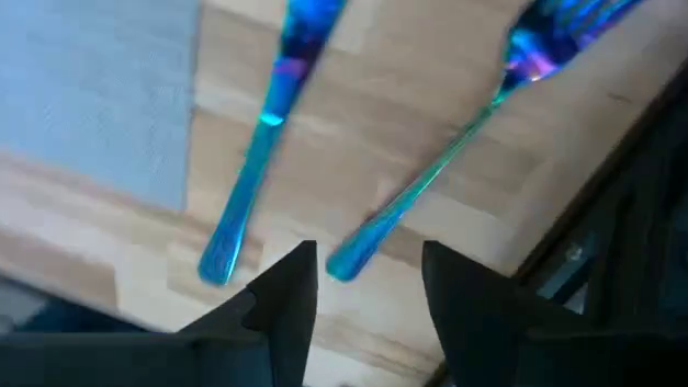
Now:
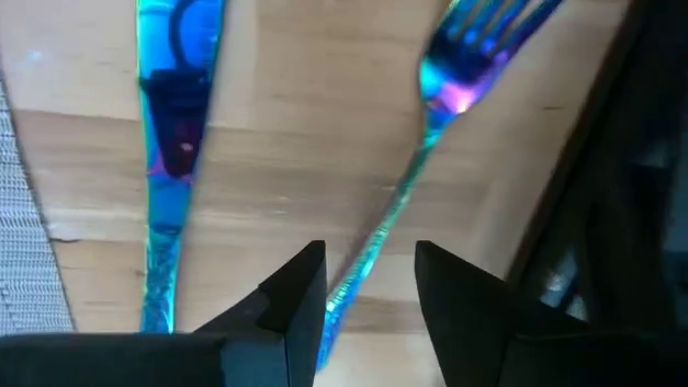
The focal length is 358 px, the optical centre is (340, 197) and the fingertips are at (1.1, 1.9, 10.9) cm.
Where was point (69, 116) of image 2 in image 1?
[235, 15]
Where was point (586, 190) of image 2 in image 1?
[629, 178]
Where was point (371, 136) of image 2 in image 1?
[450, 85]
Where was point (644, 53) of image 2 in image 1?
out of view
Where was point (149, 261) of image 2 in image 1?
[251, 145]
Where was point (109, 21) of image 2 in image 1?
out of view
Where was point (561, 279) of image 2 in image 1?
[582, 252]
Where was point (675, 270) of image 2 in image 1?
[679, 246]
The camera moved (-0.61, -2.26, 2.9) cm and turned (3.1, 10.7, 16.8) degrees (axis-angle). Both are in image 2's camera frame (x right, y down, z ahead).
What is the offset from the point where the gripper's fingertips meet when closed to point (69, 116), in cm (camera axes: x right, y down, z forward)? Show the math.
Same point in image 1: (235, 15)
Lens distortion: small
Corrected for the turn = (235, 15) rotated by (-3.1, -10.7, -16.8) degrees = (111, 74)
Shift in x = 111 - 69 = 42 px
Pixels from centre = 111 - 340 = -229 px
Depth = (focal length * move right - pixels from centre * move ahead) / shift = (358 * (-0.61) - (-229) * 2.9) / 42 = (-218.38 - (-664.1)) / 42 = 445.72 / 42 = 10.6 cm
Right of the camera = (x - centre x) * depth / focal length = (69 - 340) * 10.6 / 358 = -8.0 cm
Down from the camera = (y - centre y) * depth / focal length = (116 - 197) * 10.6 / 358 = -2.4 cm
From the fingertips = (right, down, depth) - fingertips = (-8.0, -2.4, 10.6) - (1.1, 1.9, 10.9) = (-9.1, -4.3, -0.3) cm
Between the fingers? no
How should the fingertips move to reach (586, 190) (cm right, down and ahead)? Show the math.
Same point in image 1: (629, 178)
Lens distortion: small
Corrected for the turn = (629, 178) rotated by (-3.1, -10.7, -16.8) degrees = (519, 134)
Shift in x = 519 - 586 = -67 px
Pixels from centre = 519 - 340 = 179 px
Depth = (focal length * move right - pixels from centre * move ahead) / shift = (358 * (-0.61) - 179 * 2.9) / (-67) = (-218.38 - 519.1) / (-67) = -737.48 / (-67) = 11.0 cm
Right of the camera = (x - centre x) * depth / focal length = (586 - 340) * 11.0 / 358 = 7.6 cm
Down from the camera = (y - centre y) * depth / focal length = (190 - 197) * 11.0 / 358 = -0.2 cm
From the fingertips = (right, down, depth) - fingertips = (7.6, -0.2, 11.0) - (1.1, 1.9, 10.9) = (6.5, -2.1, 0.1) cm
Between the fingers? no
